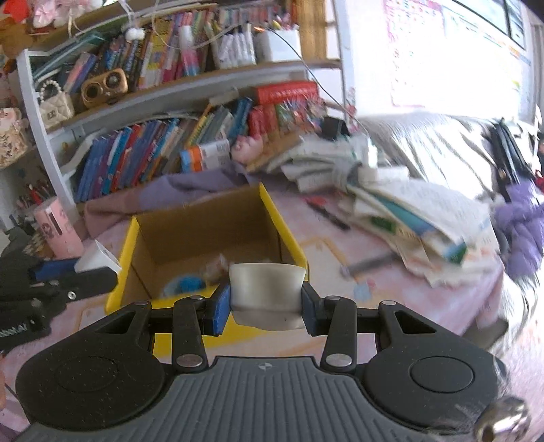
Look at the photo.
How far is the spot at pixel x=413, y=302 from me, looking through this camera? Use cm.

About 33.0 cm.

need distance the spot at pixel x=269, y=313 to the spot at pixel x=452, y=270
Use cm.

About 39.7 cm.

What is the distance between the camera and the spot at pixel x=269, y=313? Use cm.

About 12.3 cm.

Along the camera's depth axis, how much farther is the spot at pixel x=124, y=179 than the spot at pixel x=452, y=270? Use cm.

About 39.3 cm.

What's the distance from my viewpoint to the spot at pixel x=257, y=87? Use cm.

About 74.5 cm.

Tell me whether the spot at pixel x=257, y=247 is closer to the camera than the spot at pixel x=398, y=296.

No.

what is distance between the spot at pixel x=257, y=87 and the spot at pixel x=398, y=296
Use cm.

About 73.0 cm.

